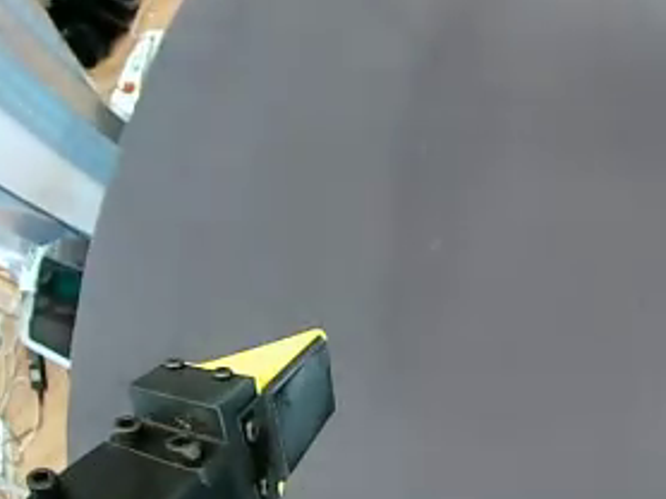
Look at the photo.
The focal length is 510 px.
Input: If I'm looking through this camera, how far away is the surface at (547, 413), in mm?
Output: 325 mm
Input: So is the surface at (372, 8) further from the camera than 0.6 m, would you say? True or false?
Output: false
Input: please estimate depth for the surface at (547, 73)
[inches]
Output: 15.0 in
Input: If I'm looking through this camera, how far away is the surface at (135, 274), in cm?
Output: 46.0 cm
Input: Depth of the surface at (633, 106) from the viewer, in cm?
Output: 35.0 cm
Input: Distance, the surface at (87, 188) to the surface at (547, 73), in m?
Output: 0.755 m
